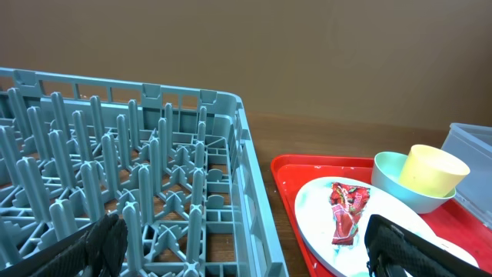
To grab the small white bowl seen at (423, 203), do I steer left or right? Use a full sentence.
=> With the gripper as reference, the small white bowl sits to the right.
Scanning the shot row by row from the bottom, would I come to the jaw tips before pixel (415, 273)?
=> No.
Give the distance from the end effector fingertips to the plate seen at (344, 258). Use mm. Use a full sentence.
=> The plate seen at (344, 258) lies roughly 232mm from the fingertips.
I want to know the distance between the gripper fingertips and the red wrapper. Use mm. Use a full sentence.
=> The separation between the fingertips and the red wrapper measures 298mm.
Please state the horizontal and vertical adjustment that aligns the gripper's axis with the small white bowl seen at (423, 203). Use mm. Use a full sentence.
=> To center the small white bowl seen at (423, 203) on the tool axis, the gripper moves 258mm to the right and 171mm down.
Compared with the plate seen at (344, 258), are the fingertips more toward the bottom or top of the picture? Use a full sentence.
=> The fingertips are closer to the top edge than the plate seen at (344, 258).
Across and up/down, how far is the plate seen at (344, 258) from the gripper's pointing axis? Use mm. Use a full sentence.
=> In the tool frame, pointing the fingers straight at the plate seen at (344, 258) calls for a shift of 109mm to the right and 168mm down.
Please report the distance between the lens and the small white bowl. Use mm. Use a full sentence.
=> Relative to the camera, the small white bowl sits at a depth of 360mm.
